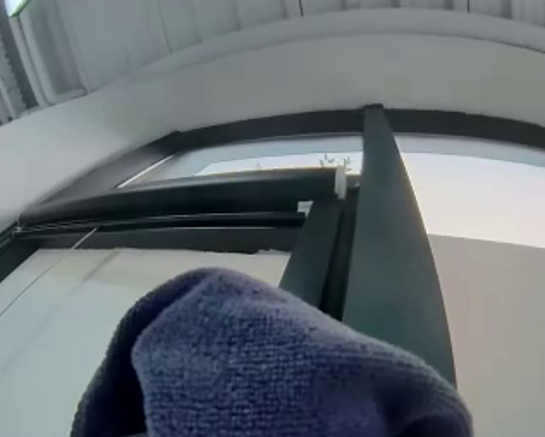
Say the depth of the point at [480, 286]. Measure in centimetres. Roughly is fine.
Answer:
25 cm
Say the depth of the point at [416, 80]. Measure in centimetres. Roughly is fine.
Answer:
92 cm
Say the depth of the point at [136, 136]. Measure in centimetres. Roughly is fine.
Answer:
113 cm
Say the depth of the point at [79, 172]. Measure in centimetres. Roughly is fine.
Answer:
86 cm
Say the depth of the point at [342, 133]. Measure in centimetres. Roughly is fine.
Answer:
104 cm
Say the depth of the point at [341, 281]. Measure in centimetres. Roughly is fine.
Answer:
17 cm
